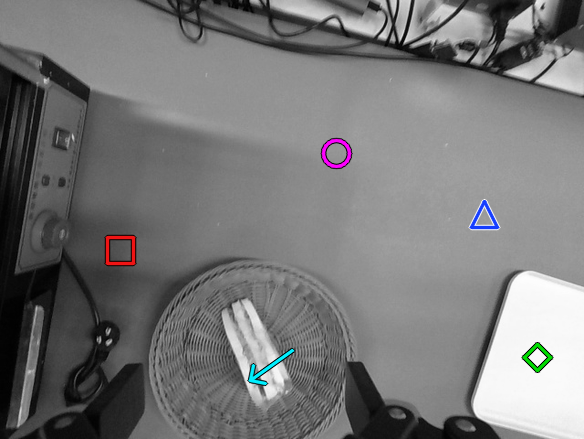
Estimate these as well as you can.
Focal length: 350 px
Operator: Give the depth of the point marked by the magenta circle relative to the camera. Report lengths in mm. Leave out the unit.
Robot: 562
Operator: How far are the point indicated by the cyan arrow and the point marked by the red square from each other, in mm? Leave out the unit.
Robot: 274
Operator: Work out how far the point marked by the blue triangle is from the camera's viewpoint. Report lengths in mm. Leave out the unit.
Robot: 589
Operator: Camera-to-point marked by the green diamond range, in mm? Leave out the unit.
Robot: 600
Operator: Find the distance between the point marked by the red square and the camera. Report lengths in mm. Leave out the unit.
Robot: 531
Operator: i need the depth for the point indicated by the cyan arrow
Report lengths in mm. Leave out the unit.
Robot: 451
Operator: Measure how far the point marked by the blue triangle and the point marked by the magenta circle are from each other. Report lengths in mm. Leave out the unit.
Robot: 268
